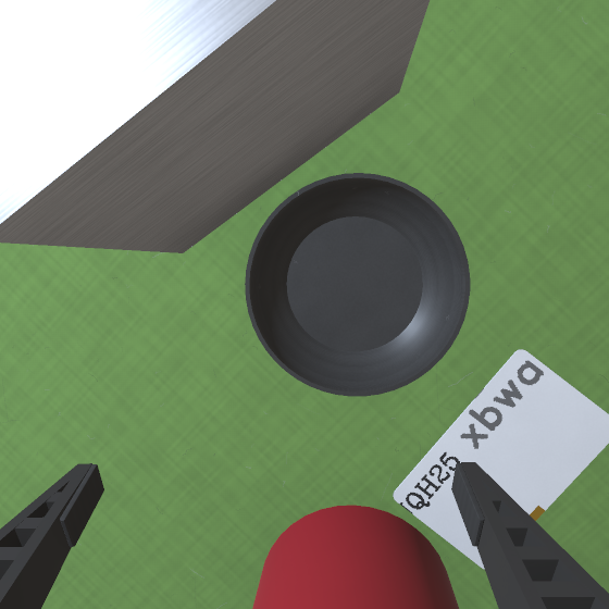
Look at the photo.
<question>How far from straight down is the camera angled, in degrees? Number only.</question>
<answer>7</answer>
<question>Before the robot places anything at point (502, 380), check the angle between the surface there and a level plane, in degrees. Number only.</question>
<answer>0</answer>
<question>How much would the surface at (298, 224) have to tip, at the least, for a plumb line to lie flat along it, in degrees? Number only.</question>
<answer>44</answer>
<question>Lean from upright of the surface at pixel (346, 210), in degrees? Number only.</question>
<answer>49</answer>
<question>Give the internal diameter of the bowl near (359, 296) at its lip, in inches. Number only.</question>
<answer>3.2</answer>
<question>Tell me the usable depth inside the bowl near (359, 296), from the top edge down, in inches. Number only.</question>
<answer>0.7</answer>
